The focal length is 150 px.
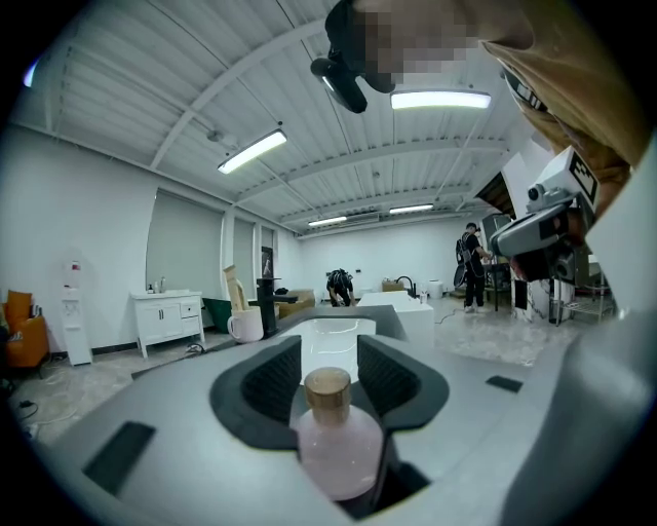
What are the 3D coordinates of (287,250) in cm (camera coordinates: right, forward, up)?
(-120.7, 450.0, 41.3)

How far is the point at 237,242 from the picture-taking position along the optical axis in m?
3.258

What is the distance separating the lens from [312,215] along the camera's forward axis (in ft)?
13.113

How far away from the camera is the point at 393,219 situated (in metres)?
4.149

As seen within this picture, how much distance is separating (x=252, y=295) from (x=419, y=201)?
494.2 cm

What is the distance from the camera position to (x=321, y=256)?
15.442ft

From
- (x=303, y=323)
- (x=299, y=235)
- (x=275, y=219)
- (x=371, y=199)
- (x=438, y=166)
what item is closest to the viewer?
(x=303, y=323)

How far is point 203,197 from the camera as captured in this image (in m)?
2.364

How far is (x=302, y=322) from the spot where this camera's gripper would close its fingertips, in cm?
53.7

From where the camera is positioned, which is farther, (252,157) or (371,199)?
(371,199)

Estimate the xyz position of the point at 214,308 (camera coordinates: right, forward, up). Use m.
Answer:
(-1.875, 2.149, -0.733)

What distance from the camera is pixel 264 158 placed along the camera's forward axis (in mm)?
2050

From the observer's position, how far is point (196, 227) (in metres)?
2.320

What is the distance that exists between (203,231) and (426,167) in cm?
443.2

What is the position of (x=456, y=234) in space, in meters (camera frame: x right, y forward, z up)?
(3.785, 3.790, 0.870)

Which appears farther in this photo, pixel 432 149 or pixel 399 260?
pixel 399 260

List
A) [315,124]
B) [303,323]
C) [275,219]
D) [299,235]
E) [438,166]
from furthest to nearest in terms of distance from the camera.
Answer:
1. [299,235]
2. [275,219]
3. [438,166]
4. [315,124]
5. [303,323]

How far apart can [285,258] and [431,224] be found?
4380 mm

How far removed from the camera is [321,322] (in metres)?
0.621

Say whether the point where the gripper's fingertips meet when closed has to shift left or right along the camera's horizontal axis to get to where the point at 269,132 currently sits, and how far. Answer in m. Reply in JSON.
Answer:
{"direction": "left", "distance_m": 0.772}

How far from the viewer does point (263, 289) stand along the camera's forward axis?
1.502 ft

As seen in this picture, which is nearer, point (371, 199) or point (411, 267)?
point (371, 199)

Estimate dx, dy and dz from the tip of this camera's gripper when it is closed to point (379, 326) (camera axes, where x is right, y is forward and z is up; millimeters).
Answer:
(156, 357, -148)

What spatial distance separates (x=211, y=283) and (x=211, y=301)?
66.9cm

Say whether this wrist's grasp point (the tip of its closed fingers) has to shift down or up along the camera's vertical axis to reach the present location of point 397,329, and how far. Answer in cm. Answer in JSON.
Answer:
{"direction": "down", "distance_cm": 14.1}

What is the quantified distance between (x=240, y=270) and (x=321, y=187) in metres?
2.596

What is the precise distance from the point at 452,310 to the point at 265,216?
4.834 meters
